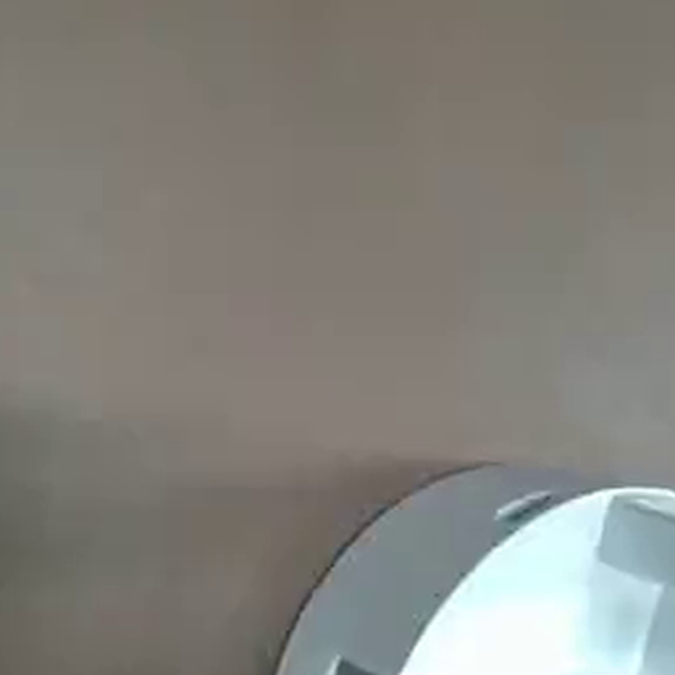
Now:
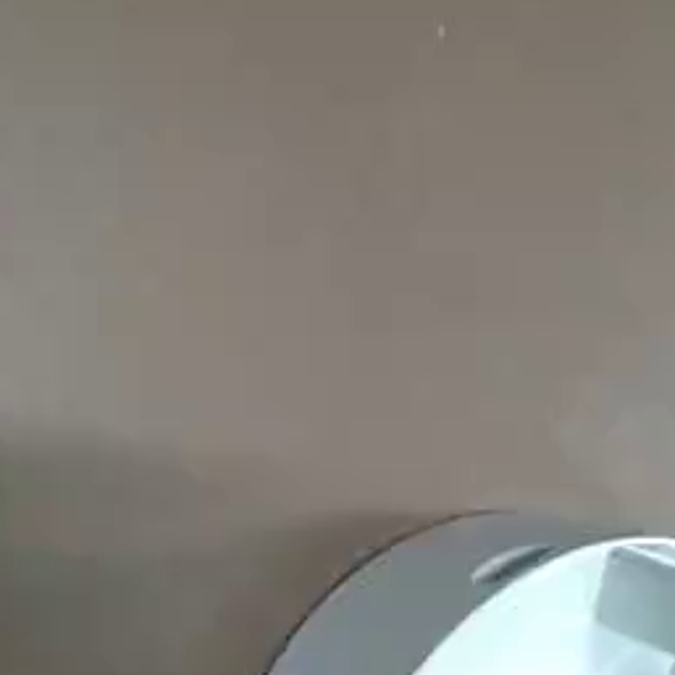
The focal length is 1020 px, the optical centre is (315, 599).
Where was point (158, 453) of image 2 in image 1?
[225, 400]
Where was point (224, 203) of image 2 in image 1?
[289, 181]
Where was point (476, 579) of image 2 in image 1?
[500, 517]
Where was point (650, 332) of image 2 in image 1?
[645, 307]
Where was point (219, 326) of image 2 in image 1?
[280, 290]
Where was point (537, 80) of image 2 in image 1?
[558, 78]
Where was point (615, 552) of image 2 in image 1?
[616, 499]
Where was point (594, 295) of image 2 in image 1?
[599, 273]
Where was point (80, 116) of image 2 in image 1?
[171, 101]
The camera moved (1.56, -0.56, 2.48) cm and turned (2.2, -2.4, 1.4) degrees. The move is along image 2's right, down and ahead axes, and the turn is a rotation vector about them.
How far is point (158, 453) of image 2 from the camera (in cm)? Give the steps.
Same point in image 1: (225, 400)
Lens distortion: small
Corrected for the turn = (225, 400) rotated by (-2.2, 2.4, -1.4) degrees = (264, 443)
Shift in x = 264 - 158 = 106 px
Pixels from centre = 264 - 315 = -51 px
Depth = (focal length * move right - pixels from centre * move ahead) / shift = (1020 * 1.56 - (-51) * 2.48) / 106 = (1591.2 - (-126.48)) / 106 = 1717.68 / 106 = 16.2 cm
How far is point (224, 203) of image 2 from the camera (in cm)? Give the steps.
Same point in image 1: (289, 181)
Lens distortion: small
Corrected for the turn = (289, 181) rotated by (-2.2, 2.4, -1.4) degrees = (322, 226)
Shift in x = 322 - 224 = 98 px
Pixels from centre = 322 - 315 = 7 px
Depth = (focal length * move right - pixels from centre * move ahead) / shift = (1020 * 1.56 - 7 * 2.48) / 98 = (1591.2 - 17.36) / 98 = 1573.84 / 98 = 16.1 cm
